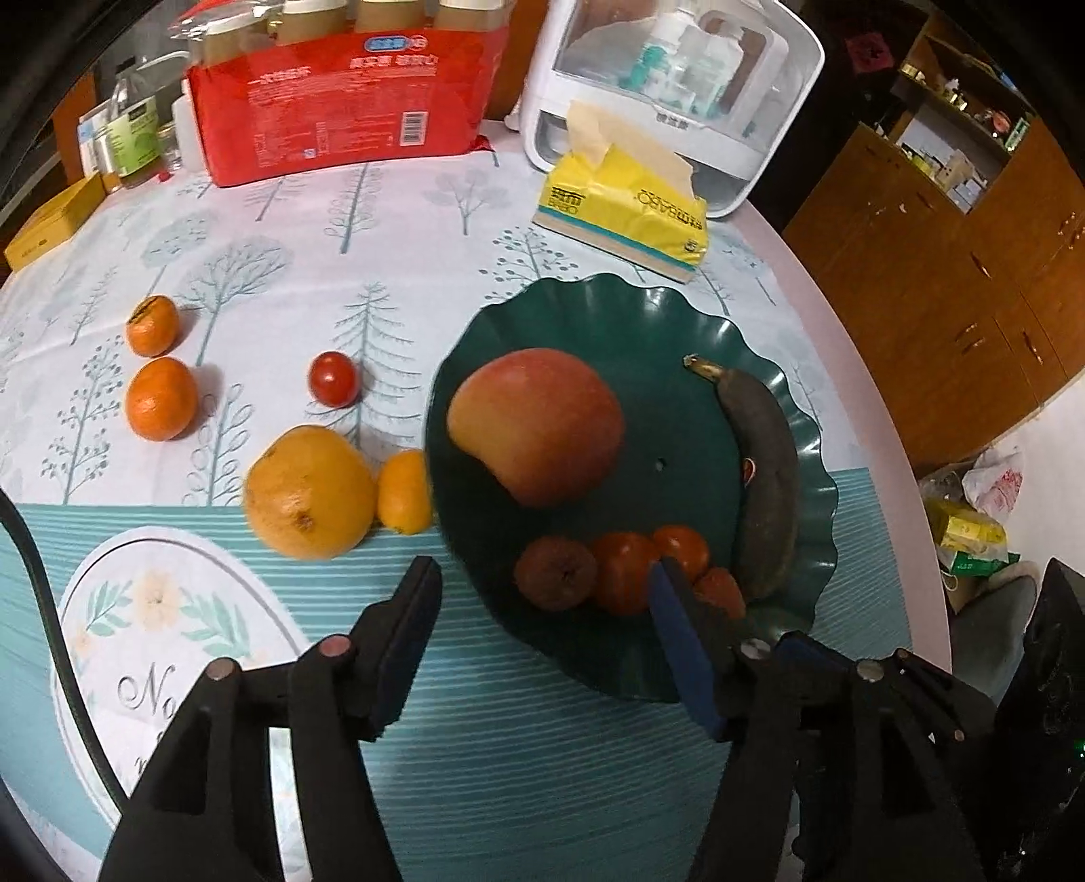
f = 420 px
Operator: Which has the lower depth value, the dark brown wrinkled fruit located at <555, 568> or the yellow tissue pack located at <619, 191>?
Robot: the dark brown wrinkled fruit
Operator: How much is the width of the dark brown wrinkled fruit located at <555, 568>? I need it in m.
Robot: 0.031m
